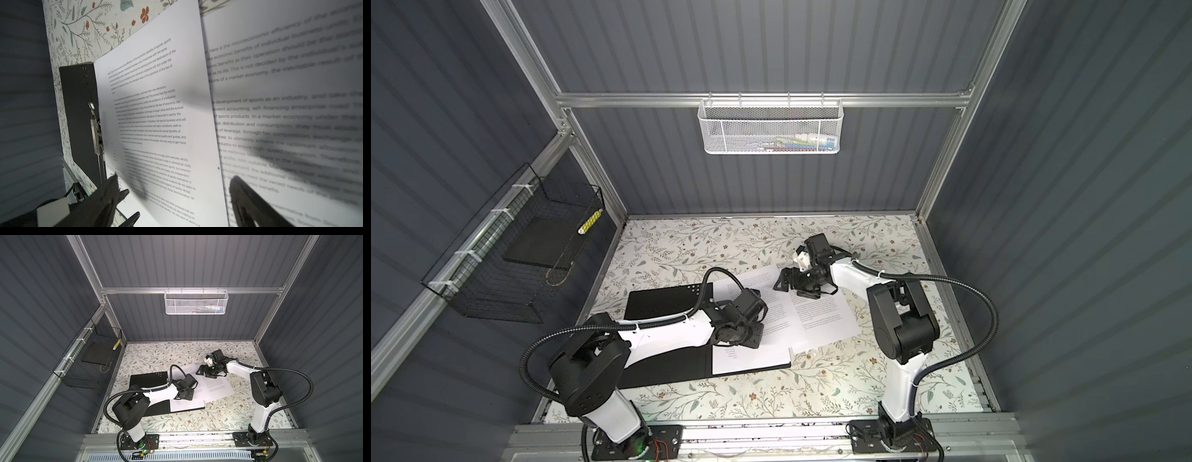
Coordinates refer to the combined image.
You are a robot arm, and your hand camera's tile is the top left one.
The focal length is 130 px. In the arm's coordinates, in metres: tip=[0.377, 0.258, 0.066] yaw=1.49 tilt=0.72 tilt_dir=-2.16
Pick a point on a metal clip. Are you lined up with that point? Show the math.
Metal clip: at (95, 133)
Spot straight below the gripper: (203, 155)
Offset right in the image ≈ -0.220 m
Offset up in the image ≈ -0.014 m (measured in the arm's xy plane; from this camera angle, the point appears above the landing spot)
Image right, in the arm's axes = (cos(yaw), sin(yaw)) = (cos(1.49), sin(1.49)) = (0.081, 0.997)
Image up, in the arm's axes = (-sin(yaw), cos(yaw)) = (-0.997, 0.081)
Move = offset right * image right + offset up * image up = -0.220 * (0.081, 0.997) + (-0.014) * (-0.997, 0.081) = (-0.004, -0.220) m
New position = tip + move = (0.377, 0.258) + (-0.004, -0.220) = (0.373, 0.038) m
Distance to move = sqrt((-0.004)^2 + (-0.220)^2) = 0.220 m
Lined up (within 0.02 m)? 0.220 >= 0.02, so no
